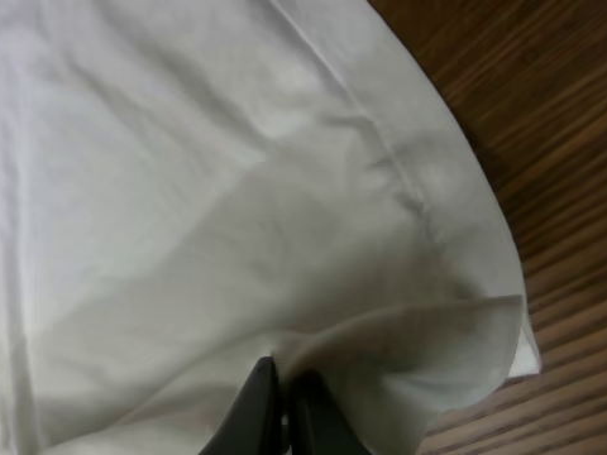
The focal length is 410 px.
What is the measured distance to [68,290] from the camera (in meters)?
0.300

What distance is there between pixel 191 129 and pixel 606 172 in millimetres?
169

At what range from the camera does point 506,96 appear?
0.137 meters

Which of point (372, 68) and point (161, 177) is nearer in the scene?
point (372, 68)

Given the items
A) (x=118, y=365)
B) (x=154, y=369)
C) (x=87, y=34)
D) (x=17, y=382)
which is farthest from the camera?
(x=17, y=382)

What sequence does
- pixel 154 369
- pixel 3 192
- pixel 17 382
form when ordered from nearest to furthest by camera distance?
pixel 154 369, pixel 3 192, pixel 17 382

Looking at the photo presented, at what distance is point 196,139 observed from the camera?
20.0 centimetres

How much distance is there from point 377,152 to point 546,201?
59 millimetres

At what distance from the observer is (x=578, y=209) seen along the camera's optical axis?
0.137 metres

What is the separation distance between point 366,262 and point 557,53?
95 mm

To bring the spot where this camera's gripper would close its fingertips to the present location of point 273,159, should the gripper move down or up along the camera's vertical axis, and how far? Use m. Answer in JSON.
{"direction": "up", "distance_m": 0.063}

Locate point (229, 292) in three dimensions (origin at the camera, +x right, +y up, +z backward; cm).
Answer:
(-3.8, -3.3, -20.8)

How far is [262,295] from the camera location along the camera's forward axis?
0.199 meters

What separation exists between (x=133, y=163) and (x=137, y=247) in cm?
5.1

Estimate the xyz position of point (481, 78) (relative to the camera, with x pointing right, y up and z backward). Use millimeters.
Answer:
(60, 50, -138)

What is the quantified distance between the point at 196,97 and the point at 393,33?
9.6 cm

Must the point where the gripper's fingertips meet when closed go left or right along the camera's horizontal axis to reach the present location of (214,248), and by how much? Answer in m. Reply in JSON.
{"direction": "left", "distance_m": 0.042}

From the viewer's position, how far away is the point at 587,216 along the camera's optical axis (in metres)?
0.136

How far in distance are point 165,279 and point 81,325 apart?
0.412ft

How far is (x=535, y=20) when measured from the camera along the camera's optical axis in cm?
12.7

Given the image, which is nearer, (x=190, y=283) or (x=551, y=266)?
(x=551, y=266)

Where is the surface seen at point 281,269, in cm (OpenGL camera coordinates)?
(-1.0, -1.9, -18.8)

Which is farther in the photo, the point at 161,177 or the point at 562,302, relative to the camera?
the point at 161,177

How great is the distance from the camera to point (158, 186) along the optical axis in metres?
0.223

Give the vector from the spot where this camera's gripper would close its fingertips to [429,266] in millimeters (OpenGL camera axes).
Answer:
(50, 20, -62)

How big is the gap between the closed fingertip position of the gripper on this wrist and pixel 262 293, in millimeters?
105

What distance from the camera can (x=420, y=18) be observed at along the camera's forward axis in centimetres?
14.1
